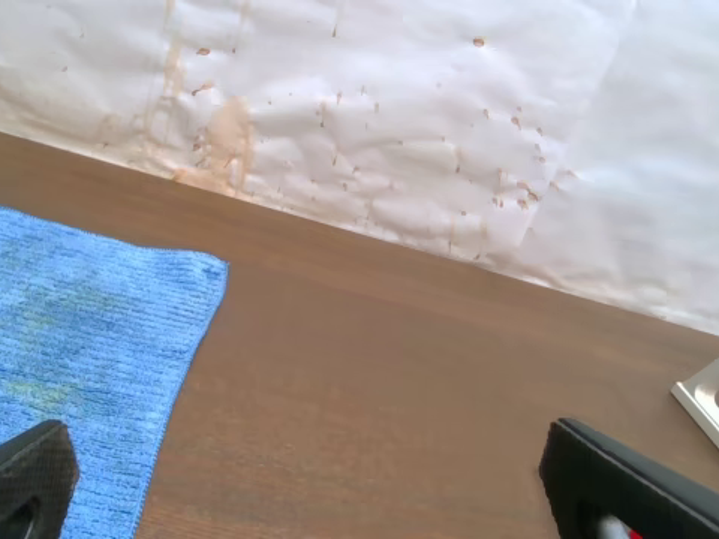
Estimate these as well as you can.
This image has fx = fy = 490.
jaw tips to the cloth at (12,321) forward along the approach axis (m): 0.20
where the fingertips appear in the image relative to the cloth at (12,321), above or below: below
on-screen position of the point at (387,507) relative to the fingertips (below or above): below
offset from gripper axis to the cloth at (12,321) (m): left 0.21; down 0.10
